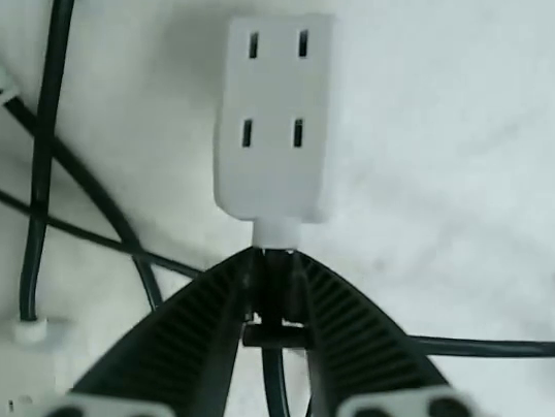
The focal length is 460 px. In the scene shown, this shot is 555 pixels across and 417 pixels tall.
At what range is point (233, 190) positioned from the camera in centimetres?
13.4

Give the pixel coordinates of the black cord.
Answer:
(276, 393)

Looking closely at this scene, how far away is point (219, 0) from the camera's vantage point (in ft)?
0.44

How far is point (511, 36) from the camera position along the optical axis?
13.5 centimetres

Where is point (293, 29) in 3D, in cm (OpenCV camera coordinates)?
(0.5, -5.1, 13.3)

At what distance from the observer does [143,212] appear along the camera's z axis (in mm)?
162

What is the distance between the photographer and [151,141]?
15.2cm

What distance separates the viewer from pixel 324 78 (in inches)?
5.17

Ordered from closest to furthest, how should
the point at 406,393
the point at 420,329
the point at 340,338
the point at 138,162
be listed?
1. the point at 406,393
2. the point at 340,338
3. the point at 138,162
4. the point at 420,329

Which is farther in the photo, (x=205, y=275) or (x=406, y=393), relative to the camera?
(x=205, y=275)

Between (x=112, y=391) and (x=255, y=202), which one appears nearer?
(x=112, y=391)

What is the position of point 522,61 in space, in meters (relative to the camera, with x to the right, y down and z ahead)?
(0.074, -0.044, 0.138)

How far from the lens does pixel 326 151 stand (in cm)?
13.1

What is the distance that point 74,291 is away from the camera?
0.18 m

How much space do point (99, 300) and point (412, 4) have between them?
0.15 meters

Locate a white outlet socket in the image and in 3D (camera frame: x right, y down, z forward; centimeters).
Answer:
(272, 115), at (-0.1, -2.7, 13.3)

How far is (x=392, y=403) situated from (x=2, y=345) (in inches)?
6.14

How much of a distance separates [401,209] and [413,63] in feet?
0.16

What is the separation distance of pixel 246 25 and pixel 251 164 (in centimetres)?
4.1
